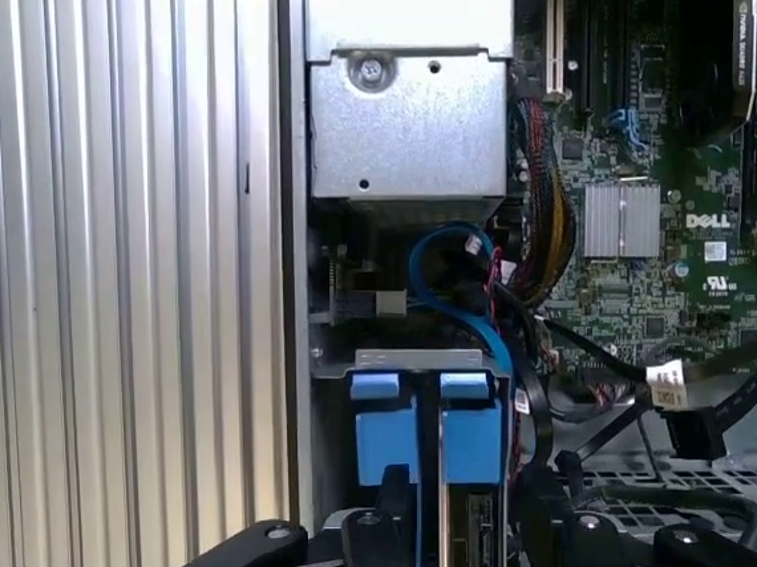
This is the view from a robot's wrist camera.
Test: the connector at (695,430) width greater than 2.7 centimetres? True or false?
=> false
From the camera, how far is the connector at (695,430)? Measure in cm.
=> approx. 14.4 centimetres
